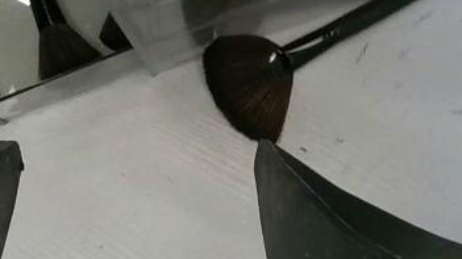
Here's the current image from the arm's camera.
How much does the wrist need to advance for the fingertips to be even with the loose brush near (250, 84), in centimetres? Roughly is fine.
About 12 centimetres
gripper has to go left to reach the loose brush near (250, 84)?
Nope
